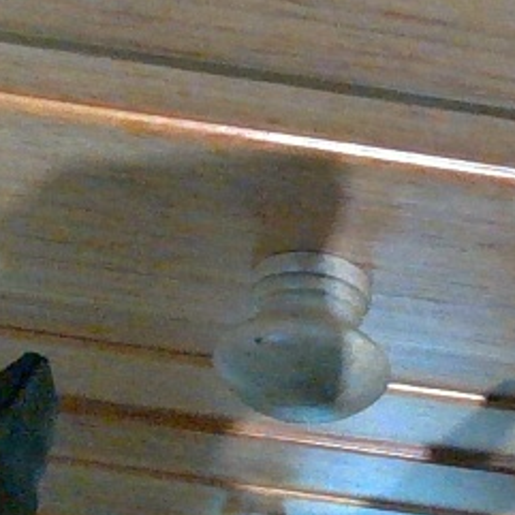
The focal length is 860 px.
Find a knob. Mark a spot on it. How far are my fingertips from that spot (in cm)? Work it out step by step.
Where the fingertips would meet: pixel (390, 392), depth ~ 10.2 cm
Knob: pixel (300, 362), depth ~ 11.2 cm
Ahead = object depth - fingertip depth = 11.2 - 10.2 = 1.0 cm
Right of the fingertips ~ -1.1 cm
Down from the fingertips ~ -0.2 cm
Total distance = sqrt(ahead**2 + right**2 + down**2) = sqrt(1.0**2 + (-1.1)**2 + (-0.2)**2) = 1.5 cm
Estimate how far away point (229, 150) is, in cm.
10.1
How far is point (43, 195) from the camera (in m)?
0.112
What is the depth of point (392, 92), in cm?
9.0
